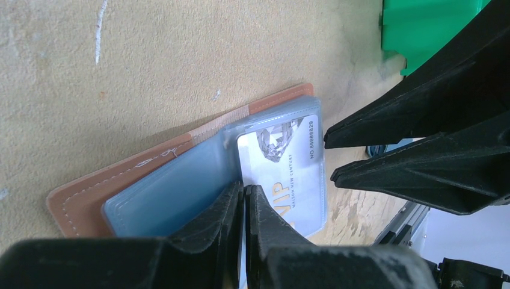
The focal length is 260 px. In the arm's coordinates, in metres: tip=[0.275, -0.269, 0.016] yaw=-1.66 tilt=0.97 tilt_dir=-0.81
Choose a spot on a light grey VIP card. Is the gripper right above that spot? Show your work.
Light grey VIP card: pixel (280, 150)
Spot straight below the gripper: (234, 185)
Gap right in the image ~ 0.019 m
Gap up in the image ~ 0.022 m
Image right, in the arm's axes = (cos(yaw), sin(yaw)) = (cos(-1.66), sin(-1.66)) = (-0.089, -0.996)
Image up, in the arm's axes = (-sin(yaw), cos(yaw)) = (0.996, -0.089)
Move = gap right * image right + gap up * image up = 0.019 * (-0.089, -0.996) + 0.022 * (0.996, -0.089) = (0.020, -0.021) m
New position = tip + move = (0.275, -0.269) + (0.020, -0.021) = (0.295, -0.290) m
Distance to move = sqrt(0.020**2 + (-0.021)**2) = 0.029 m
Lined up (within 0.02 m)? 0.029 >= 0.02, so no
